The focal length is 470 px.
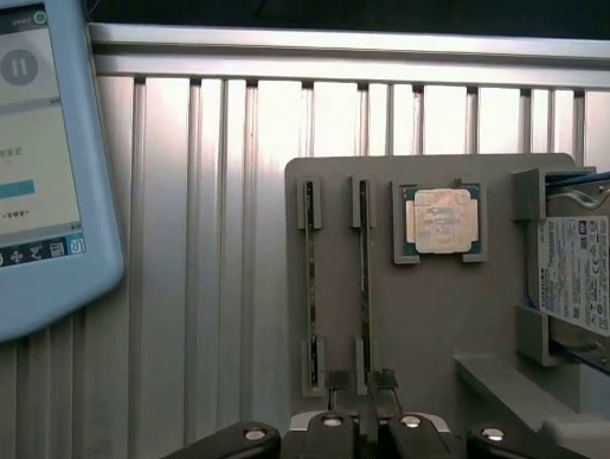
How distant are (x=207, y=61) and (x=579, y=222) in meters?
0.265

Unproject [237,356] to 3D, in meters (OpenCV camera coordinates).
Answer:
(-0.047, 0.090, 0.333)

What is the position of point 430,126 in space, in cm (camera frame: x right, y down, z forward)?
(9.0, -7.4, 33.1)

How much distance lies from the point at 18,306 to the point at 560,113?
15.43 inches

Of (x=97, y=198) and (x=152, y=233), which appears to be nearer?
(x=97, y=198)

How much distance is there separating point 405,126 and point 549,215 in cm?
11.4

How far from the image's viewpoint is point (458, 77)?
0.332 metres

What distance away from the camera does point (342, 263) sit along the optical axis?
0.325m

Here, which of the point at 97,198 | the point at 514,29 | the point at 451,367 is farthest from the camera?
the point at 514,29

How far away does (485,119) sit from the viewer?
33.0 cm

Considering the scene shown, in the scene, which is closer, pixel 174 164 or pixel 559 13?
pixel 174 164

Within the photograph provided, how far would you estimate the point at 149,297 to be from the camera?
334 mm

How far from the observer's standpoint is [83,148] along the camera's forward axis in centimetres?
30.2

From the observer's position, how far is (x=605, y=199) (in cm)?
22.7

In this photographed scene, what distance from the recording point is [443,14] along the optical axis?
111.5cm

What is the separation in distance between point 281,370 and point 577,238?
0.686 ft

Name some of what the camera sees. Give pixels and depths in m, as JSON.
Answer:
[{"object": "pale blue touch-screen pendant", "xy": [10, 163], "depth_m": 0.306}, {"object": "grey holder block", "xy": [424, 329], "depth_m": 0.324}, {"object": "square silver processor", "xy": [445, 222], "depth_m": 0.310}, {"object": "hard drive", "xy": [609, 280], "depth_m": 0.226}]

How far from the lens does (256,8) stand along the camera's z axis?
1.118 m
